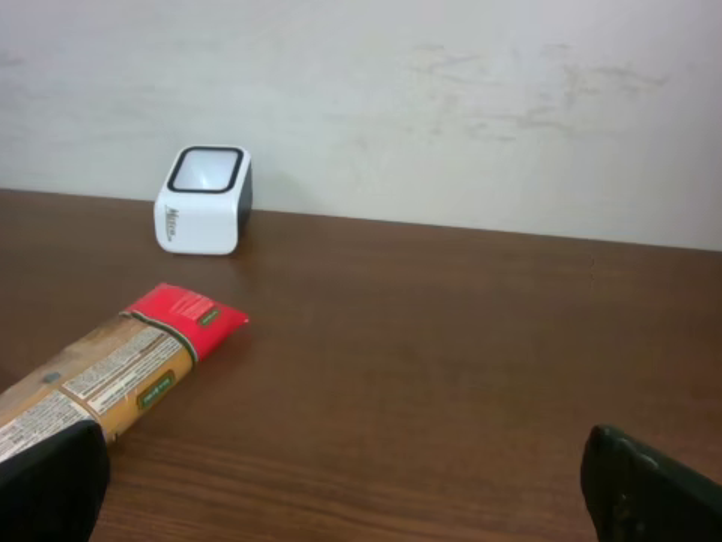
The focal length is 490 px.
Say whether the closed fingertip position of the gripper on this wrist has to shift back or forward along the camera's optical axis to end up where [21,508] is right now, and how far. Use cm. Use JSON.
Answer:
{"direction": "back", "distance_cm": 2.6}

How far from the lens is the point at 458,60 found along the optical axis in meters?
0.515

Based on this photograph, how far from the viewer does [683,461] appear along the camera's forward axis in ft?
1.030

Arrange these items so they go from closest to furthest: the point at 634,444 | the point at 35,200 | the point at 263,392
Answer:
the point at 634,444 < the point at 263,392 < the point at 35,200

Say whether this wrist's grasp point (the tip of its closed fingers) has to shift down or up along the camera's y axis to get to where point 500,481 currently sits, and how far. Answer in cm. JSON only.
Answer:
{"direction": "down", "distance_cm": 9.2}

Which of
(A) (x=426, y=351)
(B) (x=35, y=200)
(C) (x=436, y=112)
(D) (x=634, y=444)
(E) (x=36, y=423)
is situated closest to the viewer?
(D) (x=634, y=444)

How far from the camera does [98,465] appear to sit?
0.296ft

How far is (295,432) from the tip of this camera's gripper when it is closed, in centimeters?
24.1

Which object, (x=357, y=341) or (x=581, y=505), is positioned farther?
(x=357, y=341)

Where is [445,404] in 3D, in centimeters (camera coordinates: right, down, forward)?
(6.0, 9.5, 35.0)

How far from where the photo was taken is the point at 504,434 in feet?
1.078

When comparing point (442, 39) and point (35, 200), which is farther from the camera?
point (35, 200)

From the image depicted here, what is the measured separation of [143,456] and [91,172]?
0.504m

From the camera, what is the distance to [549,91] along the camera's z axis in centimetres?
51.4

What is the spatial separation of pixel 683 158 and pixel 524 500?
1.404ft

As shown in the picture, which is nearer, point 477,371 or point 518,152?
point 477,371

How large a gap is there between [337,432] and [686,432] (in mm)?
236

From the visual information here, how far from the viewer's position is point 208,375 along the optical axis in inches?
14.35

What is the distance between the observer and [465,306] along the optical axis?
46.3 cm

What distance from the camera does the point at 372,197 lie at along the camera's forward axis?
61.2cm

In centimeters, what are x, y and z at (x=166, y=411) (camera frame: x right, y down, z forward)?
(-13.5, 9.7, 33.2)

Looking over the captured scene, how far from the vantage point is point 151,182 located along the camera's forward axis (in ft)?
2.144

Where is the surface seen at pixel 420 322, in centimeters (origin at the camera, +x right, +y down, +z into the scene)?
(5.2, 4.6, 43.8)

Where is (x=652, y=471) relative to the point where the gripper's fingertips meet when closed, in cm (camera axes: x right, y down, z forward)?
(4.9, -0.3, -1.8)

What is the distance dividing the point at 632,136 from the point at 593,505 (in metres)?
0.527

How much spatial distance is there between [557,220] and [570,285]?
0.111 meters

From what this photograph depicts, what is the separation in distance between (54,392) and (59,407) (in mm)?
12
